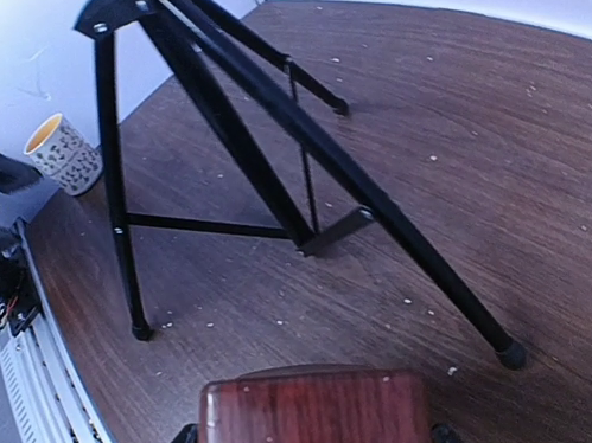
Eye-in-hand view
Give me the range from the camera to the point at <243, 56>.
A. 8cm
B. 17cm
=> B.
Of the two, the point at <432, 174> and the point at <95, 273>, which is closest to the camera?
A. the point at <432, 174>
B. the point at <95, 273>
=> A.
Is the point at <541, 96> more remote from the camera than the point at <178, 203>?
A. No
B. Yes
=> A.
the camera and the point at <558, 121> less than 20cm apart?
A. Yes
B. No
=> B.
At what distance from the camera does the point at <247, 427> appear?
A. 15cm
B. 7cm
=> B.
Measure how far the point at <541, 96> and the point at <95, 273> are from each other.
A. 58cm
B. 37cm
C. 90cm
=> A.
